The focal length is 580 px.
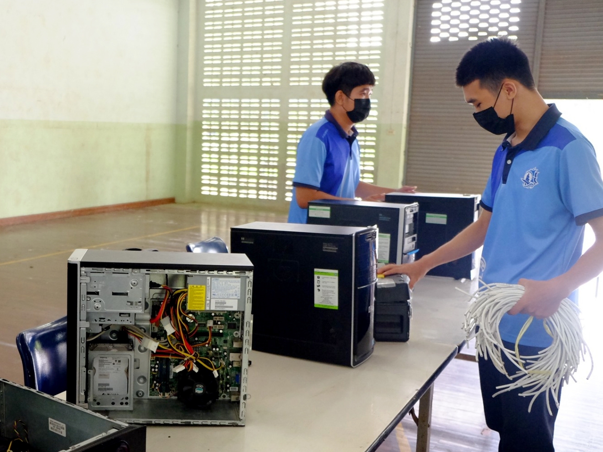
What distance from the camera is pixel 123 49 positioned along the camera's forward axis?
28.5ft

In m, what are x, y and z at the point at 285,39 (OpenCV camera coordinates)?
(-0.26, -3.02, 9.38)

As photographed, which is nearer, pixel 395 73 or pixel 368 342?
pixel 368 342

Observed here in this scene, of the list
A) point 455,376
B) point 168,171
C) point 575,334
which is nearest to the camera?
point 575,334

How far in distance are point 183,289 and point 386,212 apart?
130 centimetres

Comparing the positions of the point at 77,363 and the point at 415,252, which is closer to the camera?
the point at 77,363

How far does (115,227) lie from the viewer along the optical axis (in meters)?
7.44

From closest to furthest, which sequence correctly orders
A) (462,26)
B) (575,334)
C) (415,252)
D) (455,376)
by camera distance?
(575,334) → (415,252) → (455,376) → (462,26)

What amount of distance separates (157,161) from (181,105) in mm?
1088

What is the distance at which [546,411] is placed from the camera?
1.55m

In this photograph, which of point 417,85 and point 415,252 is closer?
point 415,252

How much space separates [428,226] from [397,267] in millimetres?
918

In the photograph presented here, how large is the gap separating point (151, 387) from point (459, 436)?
6.16 feet

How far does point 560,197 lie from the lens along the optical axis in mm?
1504

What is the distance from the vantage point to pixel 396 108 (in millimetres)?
8516

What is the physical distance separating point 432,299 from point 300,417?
1237mm

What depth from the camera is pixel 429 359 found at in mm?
1704

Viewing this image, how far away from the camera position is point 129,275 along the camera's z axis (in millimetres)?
1151

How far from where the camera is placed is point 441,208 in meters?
2.77

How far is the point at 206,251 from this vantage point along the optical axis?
113 inches

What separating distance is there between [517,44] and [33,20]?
705cm

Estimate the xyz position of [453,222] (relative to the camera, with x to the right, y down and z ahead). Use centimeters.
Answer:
(72, -2, 274)

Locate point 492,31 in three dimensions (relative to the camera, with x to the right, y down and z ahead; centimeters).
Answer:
(260, -265, 791)
